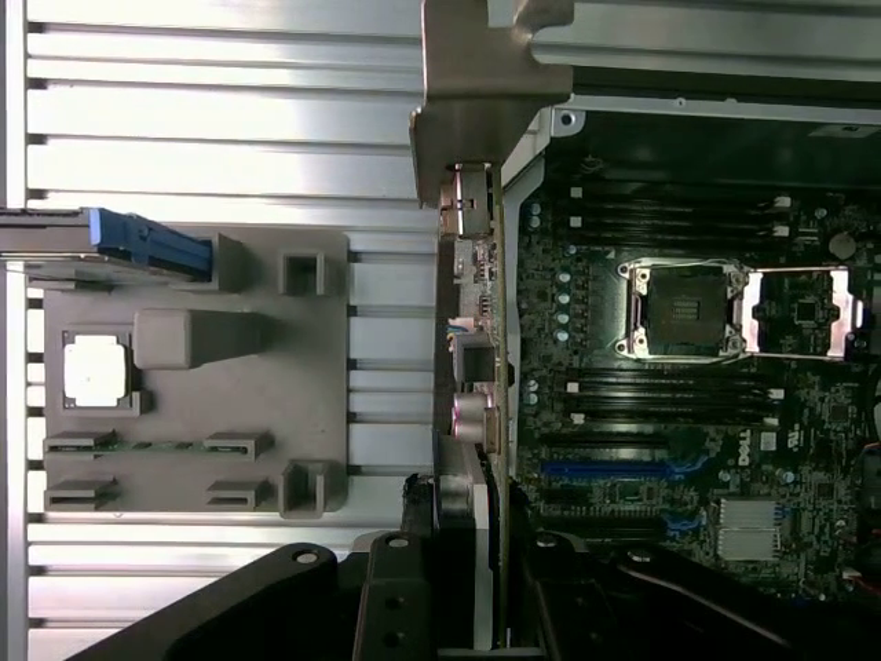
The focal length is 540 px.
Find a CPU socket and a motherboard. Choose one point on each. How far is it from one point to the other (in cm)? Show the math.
CPU socket: pixel (683, 302), depth ≈ 38.9 cm
Motherboard: pixel (695, 365), depth ≈ 39.2 cm
Offset across the image ≈ 4.7 cm
Depth offset = 39.2 − 38.9 = 0.3 cm
Distance = √(offset across the image² + depth offset²) = √(4.7² + 0.3²) = 4.7 cm
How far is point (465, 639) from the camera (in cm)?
12.1
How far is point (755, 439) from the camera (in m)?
0.396
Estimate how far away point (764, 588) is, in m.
0.400
